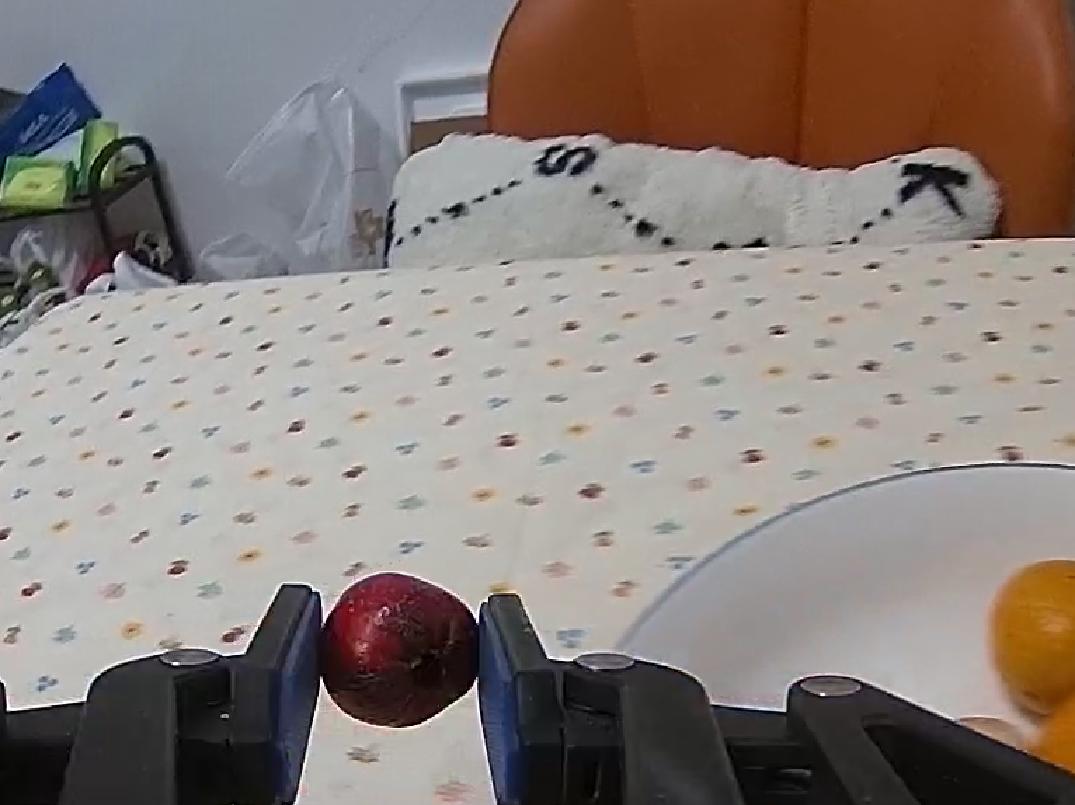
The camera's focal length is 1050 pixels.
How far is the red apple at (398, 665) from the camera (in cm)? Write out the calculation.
Physical span ≈ 1.9 cm
Opposite edges: (398, 574), (398, 727)
Span in the image = 727 - 574 = 153 px
Depth = focal length · physical span / span in the image = 1050 · 1.9 / 153 = 13.0 cm
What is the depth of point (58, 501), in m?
0.399
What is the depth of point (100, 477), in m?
0.410
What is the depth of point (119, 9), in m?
1.813
